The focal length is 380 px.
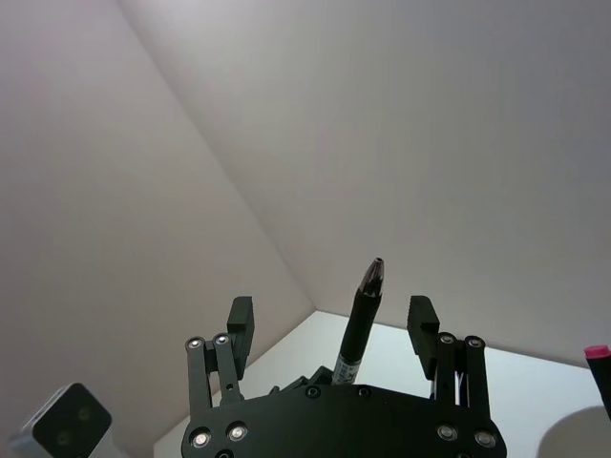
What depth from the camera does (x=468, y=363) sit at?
14.1cm

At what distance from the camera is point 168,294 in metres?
0.842

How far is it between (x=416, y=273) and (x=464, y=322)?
95 mm

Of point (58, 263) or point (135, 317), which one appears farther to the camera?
point (135, 317)

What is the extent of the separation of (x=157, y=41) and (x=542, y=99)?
82.2cm

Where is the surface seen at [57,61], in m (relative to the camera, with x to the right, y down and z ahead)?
(-0.510, -0.342, 0.758)

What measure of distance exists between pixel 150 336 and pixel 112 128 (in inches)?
18.10

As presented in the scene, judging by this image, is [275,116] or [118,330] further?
[118,330]

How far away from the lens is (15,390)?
28.11 inches

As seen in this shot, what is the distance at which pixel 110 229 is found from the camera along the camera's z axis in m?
0.793

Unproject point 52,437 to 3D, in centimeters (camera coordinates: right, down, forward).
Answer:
(-15.4, 12.6, 22.5)

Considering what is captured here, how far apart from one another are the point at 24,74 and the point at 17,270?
38.5 cm

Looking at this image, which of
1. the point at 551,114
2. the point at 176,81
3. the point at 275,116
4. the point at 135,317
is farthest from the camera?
the point at 176,81

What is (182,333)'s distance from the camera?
0.854m

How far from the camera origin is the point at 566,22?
25.0 cm

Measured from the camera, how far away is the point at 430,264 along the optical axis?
1.713 ft

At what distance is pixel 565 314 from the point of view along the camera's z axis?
15.20 inches

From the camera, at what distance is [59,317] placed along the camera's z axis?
74.8 cm

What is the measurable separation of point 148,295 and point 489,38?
78.2 cm

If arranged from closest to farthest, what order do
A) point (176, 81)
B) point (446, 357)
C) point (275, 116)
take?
point (446, 357), point (275, 116), point (176, 81)

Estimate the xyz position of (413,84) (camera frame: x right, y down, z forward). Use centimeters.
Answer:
(10.6, -14.5, 37.4)

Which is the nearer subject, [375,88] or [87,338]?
[375,88]

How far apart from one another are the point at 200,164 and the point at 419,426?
0.853m
